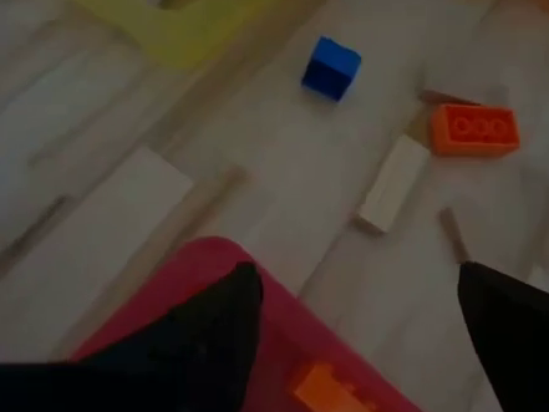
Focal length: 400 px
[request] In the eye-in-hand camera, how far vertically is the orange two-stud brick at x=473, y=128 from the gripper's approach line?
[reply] up: 0.5 inches
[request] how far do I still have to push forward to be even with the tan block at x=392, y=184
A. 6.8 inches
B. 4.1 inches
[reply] A.
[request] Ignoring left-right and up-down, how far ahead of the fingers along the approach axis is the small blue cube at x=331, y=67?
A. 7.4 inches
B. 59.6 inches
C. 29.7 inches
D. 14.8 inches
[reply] A.
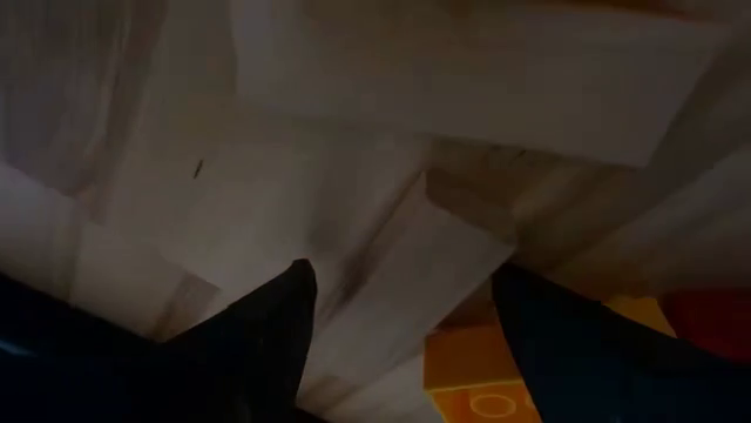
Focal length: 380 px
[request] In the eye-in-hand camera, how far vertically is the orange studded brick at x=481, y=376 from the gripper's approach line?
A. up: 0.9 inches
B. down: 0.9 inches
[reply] B.
